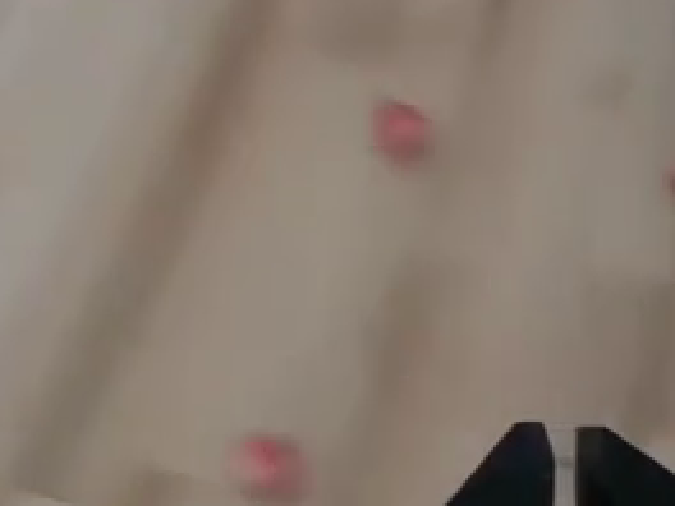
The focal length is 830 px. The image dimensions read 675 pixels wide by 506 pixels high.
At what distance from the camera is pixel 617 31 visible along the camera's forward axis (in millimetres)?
494

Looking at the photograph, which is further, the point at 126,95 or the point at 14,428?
the point at 126,95

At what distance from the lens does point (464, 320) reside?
410mm

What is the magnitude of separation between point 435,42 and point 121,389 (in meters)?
0.261

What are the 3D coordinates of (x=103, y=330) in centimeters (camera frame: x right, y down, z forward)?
(-10.9, 3.8, 41.9)

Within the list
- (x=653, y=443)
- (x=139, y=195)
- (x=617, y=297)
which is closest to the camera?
(x=653, y=443)

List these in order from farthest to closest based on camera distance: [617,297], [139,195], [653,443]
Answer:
[139,195] → [617,297] → [653,443]

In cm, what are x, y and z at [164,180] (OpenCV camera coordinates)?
(-8.6, -3.7, 45.6)

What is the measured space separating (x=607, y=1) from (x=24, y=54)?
1.108ft

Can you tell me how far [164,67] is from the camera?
49.1 centimetres

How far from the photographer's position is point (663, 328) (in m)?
0.401

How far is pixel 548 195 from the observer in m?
0.442

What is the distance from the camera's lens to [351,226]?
1.440 ft

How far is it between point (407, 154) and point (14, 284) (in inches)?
8.12

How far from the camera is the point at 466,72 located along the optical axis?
1.585 ft

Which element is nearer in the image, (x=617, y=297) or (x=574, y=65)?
(x=617, y=297)

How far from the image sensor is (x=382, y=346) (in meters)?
0.406

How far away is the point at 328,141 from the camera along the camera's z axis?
0.464 m

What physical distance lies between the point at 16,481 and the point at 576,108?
0.343m

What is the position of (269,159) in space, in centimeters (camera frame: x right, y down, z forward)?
(-3.4, -4.9, 46.0)

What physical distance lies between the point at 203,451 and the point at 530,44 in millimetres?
296

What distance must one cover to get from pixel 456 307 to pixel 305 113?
0.142 m

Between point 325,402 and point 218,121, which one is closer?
point 325,402
